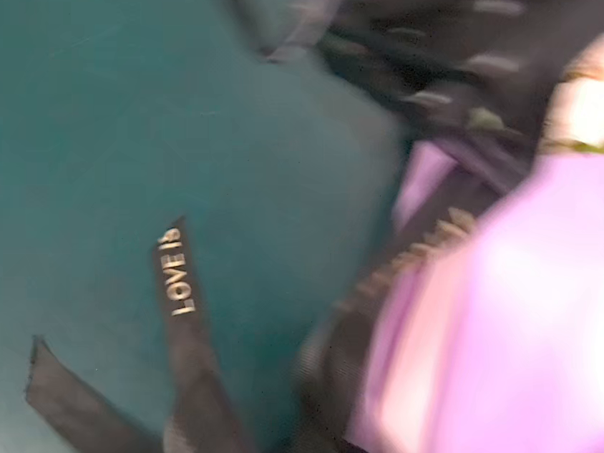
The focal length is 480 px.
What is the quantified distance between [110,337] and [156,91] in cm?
18.2

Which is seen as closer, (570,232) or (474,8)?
(474,8)

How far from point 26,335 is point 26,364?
16mm

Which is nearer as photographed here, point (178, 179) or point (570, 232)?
point (570, 232)

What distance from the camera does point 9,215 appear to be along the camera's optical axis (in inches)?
10.96

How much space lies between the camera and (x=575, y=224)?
0.274m

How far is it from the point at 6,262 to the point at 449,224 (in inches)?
9.51

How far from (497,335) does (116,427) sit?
0.195 m

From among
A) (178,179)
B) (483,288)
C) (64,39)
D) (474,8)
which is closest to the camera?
(474,8)

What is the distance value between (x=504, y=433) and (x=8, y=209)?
0.298m

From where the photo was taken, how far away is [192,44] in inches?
15.28

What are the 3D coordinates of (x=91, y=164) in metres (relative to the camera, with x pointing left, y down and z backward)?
(0.143, -0.040, -0.312)

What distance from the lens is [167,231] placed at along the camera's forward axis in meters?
0.299

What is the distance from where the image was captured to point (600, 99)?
0.365 m

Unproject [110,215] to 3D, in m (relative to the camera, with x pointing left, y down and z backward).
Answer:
(0.124, -0.007, -0.296)

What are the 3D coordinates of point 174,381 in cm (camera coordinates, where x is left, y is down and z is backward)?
(6.9, 7.9, -24.8)

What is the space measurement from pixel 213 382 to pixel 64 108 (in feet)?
0.707

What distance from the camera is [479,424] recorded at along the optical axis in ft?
0.768

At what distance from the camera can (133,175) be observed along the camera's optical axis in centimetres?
31.5

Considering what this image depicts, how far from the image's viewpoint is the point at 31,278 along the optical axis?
262 millimetres

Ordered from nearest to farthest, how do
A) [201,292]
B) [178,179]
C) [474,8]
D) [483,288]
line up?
[474,8] → [483,288] → [201,292] → [178,179]

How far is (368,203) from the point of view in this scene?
350 mm

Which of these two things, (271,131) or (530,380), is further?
(271,131)
